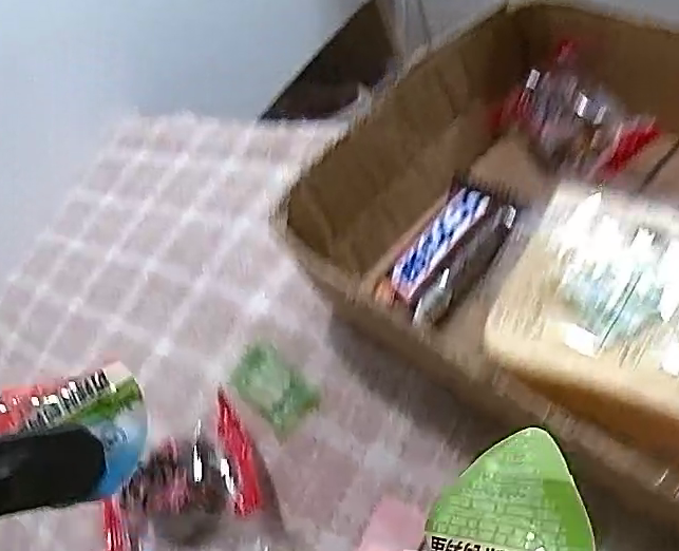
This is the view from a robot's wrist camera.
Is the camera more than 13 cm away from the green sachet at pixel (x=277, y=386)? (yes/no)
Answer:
Yes
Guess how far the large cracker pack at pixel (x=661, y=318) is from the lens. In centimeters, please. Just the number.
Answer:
18.8
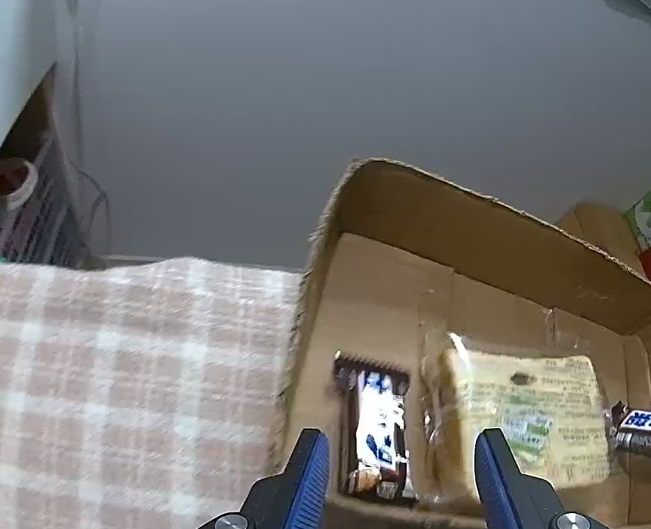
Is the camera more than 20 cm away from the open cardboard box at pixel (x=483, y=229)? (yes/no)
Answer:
Yes
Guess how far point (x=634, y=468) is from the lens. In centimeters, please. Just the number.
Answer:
22.9
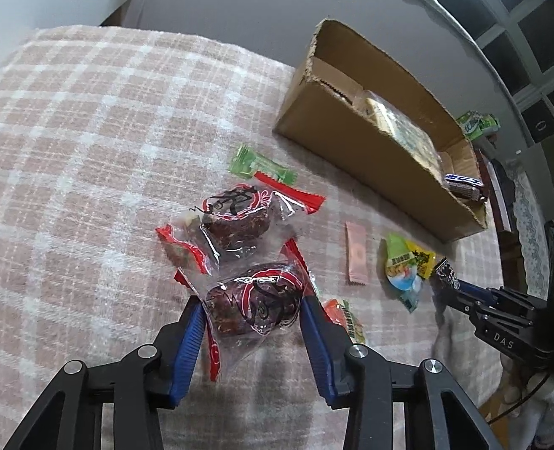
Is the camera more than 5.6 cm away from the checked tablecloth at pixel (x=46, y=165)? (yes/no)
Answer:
Yes
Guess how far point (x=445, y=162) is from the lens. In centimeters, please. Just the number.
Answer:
32.2
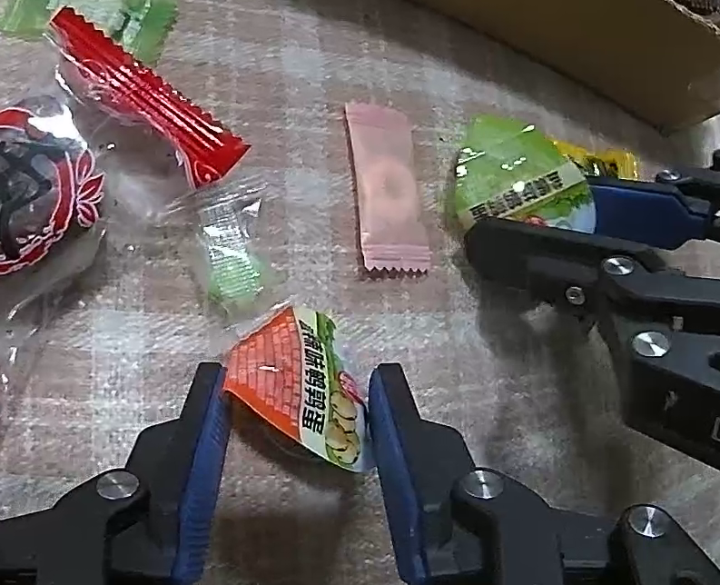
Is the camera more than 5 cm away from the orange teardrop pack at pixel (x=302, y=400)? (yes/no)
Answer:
Yes
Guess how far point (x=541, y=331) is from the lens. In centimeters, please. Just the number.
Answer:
17.2
